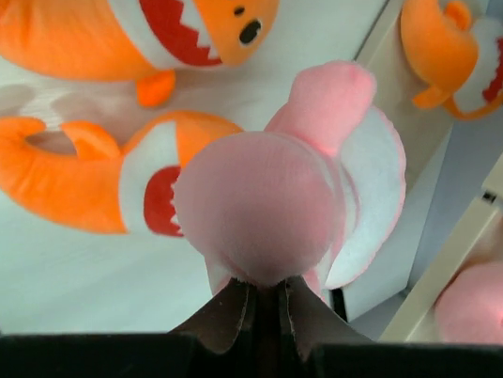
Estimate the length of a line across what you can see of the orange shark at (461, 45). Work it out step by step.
Physical size ≈ 14.2 cm
Endpoints: (453, 0), (474, 118)
Size in pixels = √((474 − 453)² + (118 − 0)²) = 120 px
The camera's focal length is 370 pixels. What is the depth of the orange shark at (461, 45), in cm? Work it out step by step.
Depth = focal length × physical size ÷ size in pixels = 370 × 14.2 ÷ 120 = 43.8 cm
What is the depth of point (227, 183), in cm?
11.7
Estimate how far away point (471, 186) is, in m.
0.68
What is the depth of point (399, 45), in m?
0.43
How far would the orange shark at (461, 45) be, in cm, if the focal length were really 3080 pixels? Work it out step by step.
Depth = focal length × physical size ÷ size in pixels = 3080 × 14.2 ÷ 120 = 364.5 cm
